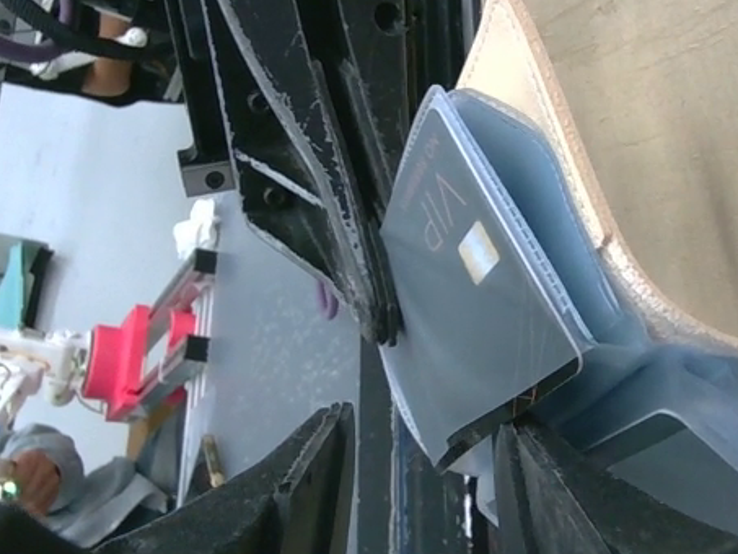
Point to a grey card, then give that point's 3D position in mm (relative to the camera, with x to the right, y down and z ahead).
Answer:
(470, 292), at (19, 3, 130)

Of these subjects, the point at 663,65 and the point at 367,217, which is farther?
the point at 663,65

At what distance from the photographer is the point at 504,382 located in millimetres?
126

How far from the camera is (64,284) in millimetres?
2739

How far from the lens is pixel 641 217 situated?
27.1cm

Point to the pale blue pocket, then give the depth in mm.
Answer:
(707, 417), 107 mm

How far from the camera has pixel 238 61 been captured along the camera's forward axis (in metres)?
0.20

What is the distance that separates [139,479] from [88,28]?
3.356 ft

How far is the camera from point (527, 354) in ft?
0.38

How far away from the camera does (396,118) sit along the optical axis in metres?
0.18

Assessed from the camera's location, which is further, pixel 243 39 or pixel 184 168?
pixel 184 168

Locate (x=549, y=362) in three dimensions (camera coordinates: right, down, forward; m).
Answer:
(0.029, 0.014, 0.112)

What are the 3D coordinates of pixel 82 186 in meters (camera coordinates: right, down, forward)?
(-1.115, -0.355, 2.861)

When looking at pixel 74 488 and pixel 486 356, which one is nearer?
pixel 486 356

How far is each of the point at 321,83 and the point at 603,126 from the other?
0.17 metres

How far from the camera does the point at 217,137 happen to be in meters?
0.23

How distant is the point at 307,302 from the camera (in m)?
0.57

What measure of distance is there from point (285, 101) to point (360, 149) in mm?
22

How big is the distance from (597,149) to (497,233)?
0.21 meters
